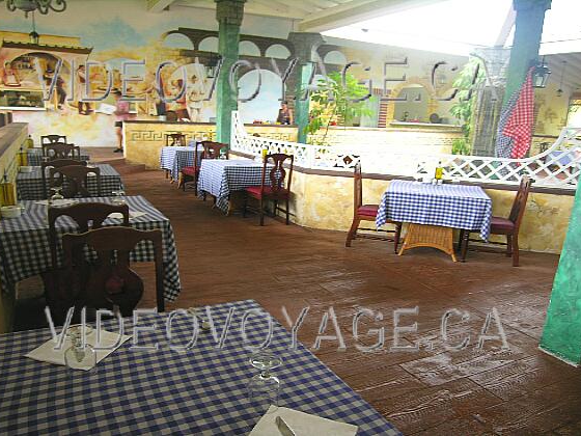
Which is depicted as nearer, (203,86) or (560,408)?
(560,408)

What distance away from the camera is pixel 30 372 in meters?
1.38

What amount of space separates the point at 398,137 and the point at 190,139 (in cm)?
635

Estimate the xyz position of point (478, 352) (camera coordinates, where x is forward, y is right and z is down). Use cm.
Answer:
(327, 129, 92)

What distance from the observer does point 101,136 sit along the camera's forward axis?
12.1 m

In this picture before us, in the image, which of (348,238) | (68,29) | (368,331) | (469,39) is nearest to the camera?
(368,331)

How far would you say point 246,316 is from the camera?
183cm

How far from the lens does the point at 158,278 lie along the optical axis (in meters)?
2.30

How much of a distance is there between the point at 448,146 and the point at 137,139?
9468 millimetres

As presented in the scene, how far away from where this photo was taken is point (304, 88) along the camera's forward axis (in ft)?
39.1

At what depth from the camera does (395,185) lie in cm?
559

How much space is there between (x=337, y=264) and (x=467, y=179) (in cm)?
216

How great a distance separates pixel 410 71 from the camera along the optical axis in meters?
16.2

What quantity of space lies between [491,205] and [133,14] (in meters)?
10.2

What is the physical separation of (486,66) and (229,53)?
456 cm

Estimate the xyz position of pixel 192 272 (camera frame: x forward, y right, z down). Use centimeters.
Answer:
(450, -93, 52)

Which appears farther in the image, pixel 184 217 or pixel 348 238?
pixel 184 217

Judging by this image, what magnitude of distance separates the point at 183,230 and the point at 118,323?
4351 millimetres

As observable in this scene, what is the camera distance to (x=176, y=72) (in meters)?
12.5

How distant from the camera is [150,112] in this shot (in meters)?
12.4

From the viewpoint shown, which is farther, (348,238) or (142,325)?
(348,238)

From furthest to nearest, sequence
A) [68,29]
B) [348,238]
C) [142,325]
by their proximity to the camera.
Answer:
1. [68,29]
2. [348,238]
3. [142,325]

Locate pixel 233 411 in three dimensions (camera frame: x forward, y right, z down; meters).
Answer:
(1.24, -0.15, 0.50)
